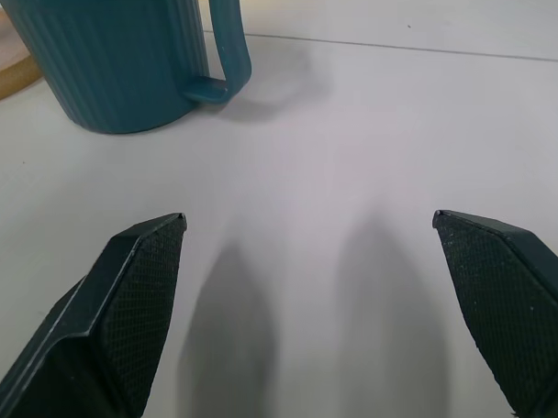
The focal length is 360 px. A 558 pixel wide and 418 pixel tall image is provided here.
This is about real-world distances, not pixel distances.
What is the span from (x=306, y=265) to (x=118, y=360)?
73 millimetres

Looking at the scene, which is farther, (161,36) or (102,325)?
(161,36)

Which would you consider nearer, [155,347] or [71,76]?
[155,347]

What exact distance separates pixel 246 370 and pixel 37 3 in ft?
0.472

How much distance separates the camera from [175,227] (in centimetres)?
9.3

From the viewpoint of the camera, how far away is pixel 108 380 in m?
0.060

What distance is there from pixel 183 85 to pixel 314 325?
0.122m

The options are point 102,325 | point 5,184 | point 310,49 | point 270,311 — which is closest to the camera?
point 102,325

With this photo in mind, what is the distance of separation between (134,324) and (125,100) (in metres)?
0.123

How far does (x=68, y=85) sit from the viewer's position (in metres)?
0.154

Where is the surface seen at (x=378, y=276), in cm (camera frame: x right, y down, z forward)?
(3.3, 2.2, 11.9)

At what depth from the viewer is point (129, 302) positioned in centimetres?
6.5

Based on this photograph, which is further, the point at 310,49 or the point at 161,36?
the point at 310,49

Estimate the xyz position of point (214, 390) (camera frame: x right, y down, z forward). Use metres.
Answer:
(-0.018, 0.050, 0.098)

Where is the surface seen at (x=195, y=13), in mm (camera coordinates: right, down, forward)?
(-37, -87, 159)

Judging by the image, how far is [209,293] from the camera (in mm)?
117

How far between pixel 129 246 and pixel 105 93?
0.111m

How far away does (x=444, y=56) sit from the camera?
0.720ft

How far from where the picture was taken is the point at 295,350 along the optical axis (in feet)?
0.345

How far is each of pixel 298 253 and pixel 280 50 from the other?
15.0cm

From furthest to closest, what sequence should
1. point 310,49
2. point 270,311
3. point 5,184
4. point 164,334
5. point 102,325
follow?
point 310,49 → point 5,184 → point 270,311 → point 164,334 → point 102,325

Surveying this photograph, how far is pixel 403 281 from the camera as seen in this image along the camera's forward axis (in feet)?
0.385

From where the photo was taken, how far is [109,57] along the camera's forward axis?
0.470ft
